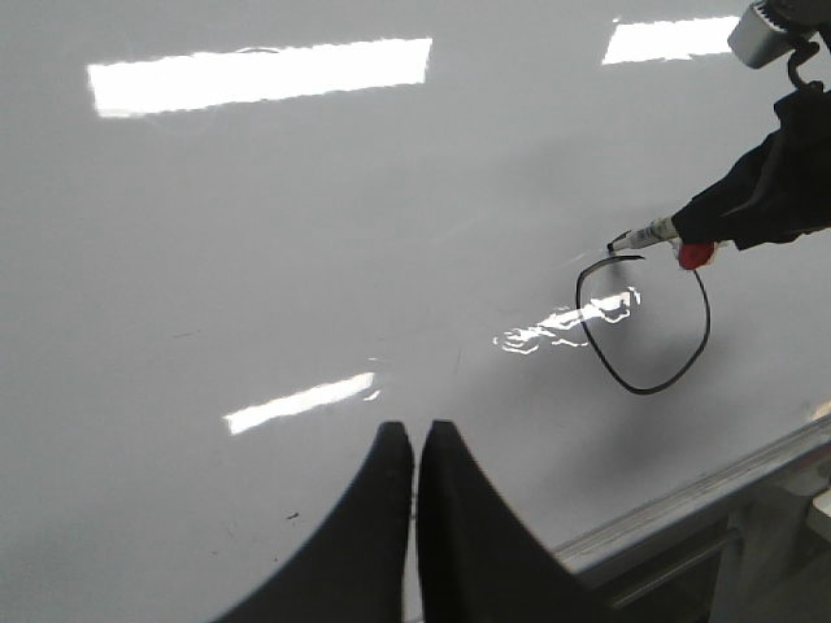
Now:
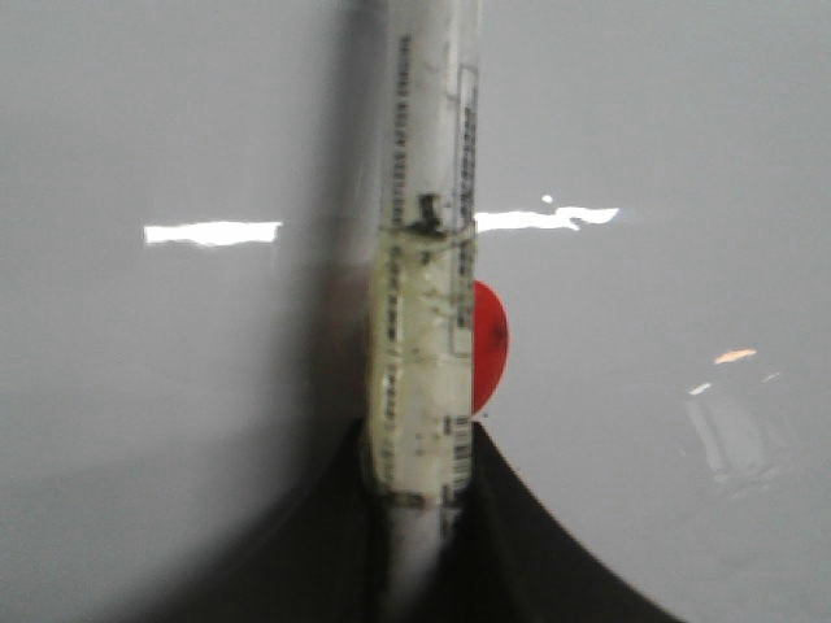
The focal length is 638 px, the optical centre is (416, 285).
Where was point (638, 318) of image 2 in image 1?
[410, 218]
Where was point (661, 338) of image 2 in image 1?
[424, 225]
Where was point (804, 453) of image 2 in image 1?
[524, 268]
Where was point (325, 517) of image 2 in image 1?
on the gripper
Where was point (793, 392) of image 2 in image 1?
[505, 242]
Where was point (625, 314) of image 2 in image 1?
[403, 218]
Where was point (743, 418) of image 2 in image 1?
[480, 254]
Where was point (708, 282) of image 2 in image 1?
[440, 202]
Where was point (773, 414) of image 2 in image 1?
[497, 251]
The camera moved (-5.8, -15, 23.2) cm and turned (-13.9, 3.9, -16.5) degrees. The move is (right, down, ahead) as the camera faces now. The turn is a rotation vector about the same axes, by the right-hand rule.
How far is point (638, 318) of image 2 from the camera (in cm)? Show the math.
Match in image 1: (410, 218)
Lens distortion: small
With the camera's turn undone = (410, 218) rotated by (13.9, -3.9, 16.5) degrees = (409, 51)
Parallax in y = 51 - 318 = -267 px
Pixels from centre = 51 - 285 = -234 px
Depth = (focal length * move down - pixels from centre * move ahead) / parallax = (638 * (-15) - (-234) * 23.2) / (-267) = (-9570 - (-5428.8)) / (-267) = -4141.2 / (-267) = 15.5 cm
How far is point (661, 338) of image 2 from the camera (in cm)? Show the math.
Match in image 1: (424, 225)
Lens distortion: small
With the camera's turn undone = (424, 225) rotated by (13.9, -3.9, 16.5) degrees = (421, 63)
Parallax in y = 63 - 338 = -275 px
Pixels from centre = 63 - 285 = -222 px
Depth = (focal length * move down - pixels from centre * move ahead) / parallax = (638 * (-15) - (-222) * 23.2) / (-275) = (-9570 - (-5150.4)) / (-275) = -4419.6 / (-275) = 16.1 cm
